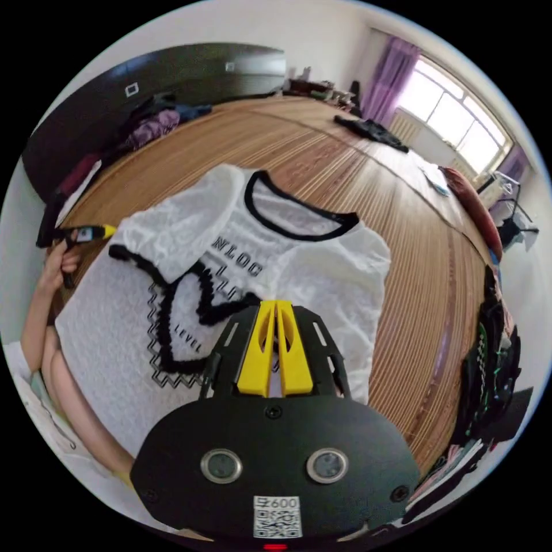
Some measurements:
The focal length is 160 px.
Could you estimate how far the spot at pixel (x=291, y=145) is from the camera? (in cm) 46.3cm.
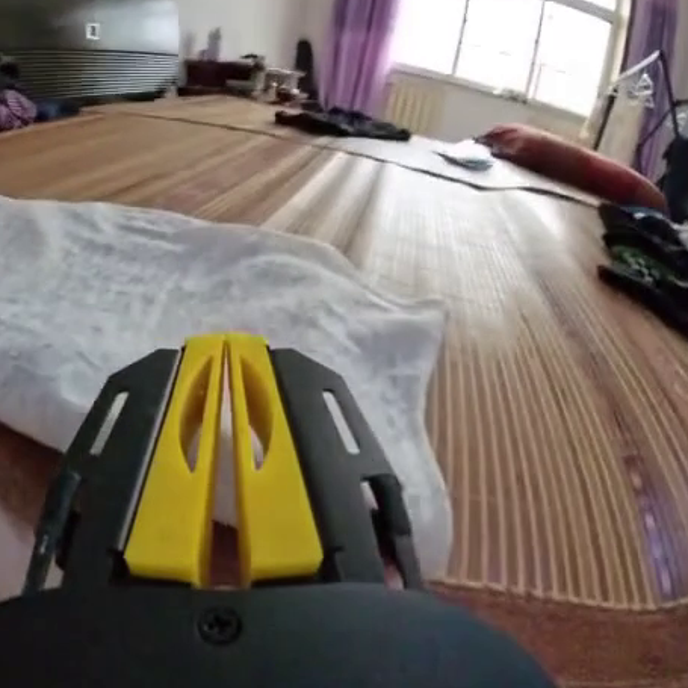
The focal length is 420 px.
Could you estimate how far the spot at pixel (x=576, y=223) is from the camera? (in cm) 94.7cm.
